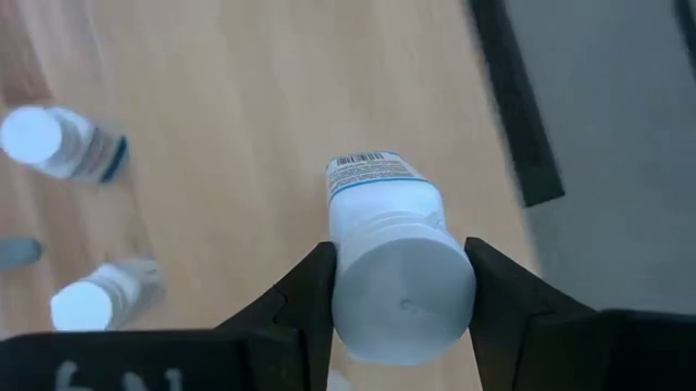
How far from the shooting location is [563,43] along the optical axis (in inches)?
47.34

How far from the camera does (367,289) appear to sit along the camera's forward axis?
0.084 metres

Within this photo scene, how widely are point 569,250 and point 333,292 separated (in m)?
1.313

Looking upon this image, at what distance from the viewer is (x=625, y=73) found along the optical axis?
1219 millimetres

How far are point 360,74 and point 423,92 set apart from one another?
3.6 centimetres

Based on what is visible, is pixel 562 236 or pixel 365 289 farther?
pixel 562 236

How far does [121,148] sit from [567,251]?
1279mm

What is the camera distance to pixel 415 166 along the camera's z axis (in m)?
0.190

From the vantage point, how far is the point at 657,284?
1.203 m

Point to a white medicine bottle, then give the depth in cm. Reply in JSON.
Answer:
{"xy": [393, 250], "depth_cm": 8.3}

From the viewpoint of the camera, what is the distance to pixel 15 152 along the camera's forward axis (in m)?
0.232

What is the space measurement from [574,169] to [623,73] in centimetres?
39.7

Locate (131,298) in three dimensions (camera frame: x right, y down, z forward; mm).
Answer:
(-159, 71, 250)

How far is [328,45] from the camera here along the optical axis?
0.616 ft

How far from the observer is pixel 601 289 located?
1.178 m

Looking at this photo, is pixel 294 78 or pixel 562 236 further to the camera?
pixel 562 236

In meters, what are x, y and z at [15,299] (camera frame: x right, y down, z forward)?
(-0.295, 0.087, 0.305)

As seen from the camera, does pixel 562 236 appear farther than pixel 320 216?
Yes
